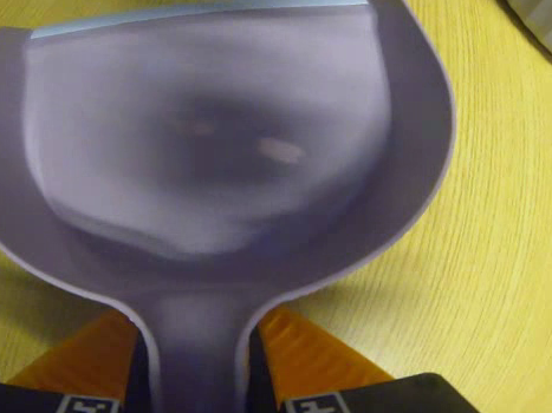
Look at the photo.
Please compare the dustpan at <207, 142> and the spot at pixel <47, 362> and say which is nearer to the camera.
the spot at pixel <47, 362>
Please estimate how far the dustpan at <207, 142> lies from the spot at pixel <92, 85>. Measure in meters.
roughly 0.063 meters
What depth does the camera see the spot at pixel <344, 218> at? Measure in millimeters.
roughly 154 millimeters
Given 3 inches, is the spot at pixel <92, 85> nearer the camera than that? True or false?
false
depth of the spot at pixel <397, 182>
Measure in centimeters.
roughly 14.5 centimeters
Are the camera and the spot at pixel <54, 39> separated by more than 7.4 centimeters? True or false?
true
